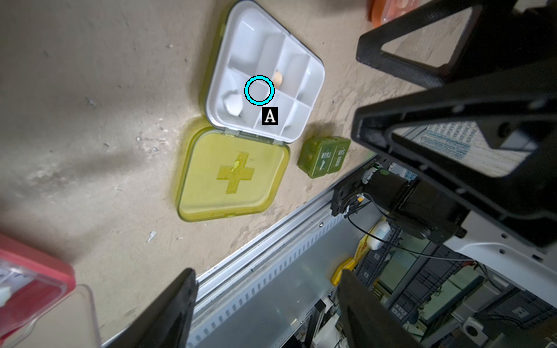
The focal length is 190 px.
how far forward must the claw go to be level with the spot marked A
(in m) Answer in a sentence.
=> The axial distance from the jaws to the spot marked A is 0.077 m.
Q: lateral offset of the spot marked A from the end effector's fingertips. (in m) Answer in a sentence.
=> To be in line with the spot marked A, the fingertips should slide 0.007 m to the left.
